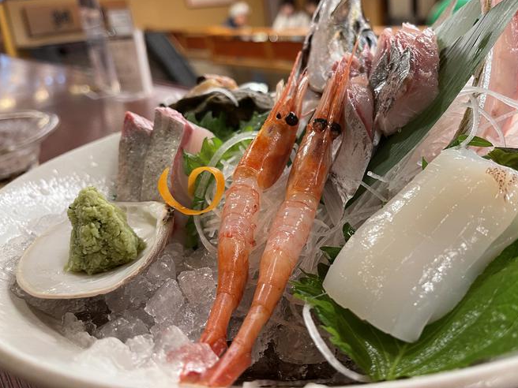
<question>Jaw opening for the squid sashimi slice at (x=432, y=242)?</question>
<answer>0.036 m.</answer>
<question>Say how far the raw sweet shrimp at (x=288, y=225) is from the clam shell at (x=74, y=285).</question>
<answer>0.076 m.</answer>
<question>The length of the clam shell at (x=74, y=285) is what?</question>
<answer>0.059 m.</answer>
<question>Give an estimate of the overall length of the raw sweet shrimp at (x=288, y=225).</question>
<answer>0.124 m.</answer>
